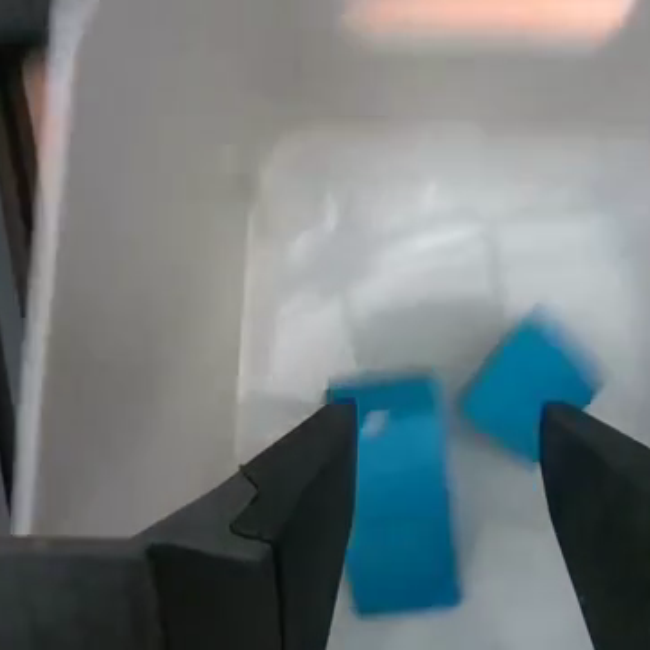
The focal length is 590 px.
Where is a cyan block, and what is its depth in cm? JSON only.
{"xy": [401, 547], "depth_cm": 14.1}
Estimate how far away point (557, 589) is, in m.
0.158
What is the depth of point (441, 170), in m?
0.172
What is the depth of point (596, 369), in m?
0.164
